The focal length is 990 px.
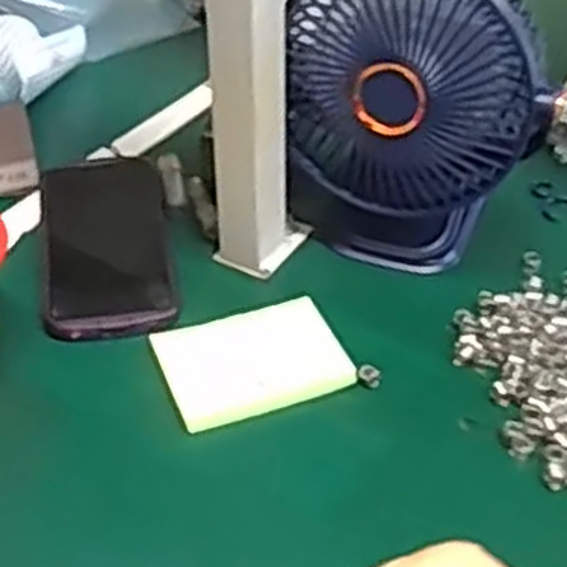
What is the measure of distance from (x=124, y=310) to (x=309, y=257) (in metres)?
0.123

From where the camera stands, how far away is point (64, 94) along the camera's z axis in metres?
0.856

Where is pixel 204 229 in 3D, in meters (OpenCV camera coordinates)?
(-0.050, -0.035, 0.634)

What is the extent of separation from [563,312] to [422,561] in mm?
272

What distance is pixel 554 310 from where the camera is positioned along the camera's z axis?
56.6cm

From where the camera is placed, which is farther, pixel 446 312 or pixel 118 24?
pixel 118 24

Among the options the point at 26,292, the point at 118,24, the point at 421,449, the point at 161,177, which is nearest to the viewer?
the point at 421,449

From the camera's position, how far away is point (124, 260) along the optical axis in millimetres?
598

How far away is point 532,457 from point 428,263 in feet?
0.521

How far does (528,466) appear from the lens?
49.2 cm

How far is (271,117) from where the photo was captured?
54.9 cm

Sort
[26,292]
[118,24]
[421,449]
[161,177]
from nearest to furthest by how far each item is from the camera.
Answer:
[421,449] < [26,292] < [161,177] < [118,24]

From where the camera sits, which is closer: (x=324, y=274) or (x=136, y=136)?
(x=324, y=274)

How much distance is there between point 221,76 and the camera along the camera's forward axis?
52.7cm

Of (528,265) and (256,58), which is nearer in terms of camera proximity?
(256,58)

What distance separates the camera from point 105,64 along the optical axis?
85.9cm

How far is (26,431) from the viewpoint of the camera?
0.518 m

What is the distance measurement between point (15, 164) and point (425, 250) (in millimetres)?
282

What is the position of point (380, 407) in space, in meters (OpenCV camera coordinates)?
(0.051, 0.066, 0.524)

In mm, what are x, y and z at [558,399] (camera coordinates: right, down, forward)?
(142, 60, 518)

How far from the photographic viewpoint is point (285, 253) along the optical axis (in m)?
0.623

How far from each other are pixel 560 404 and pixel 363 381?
0.101m

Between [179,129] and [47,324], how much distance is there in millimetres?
217
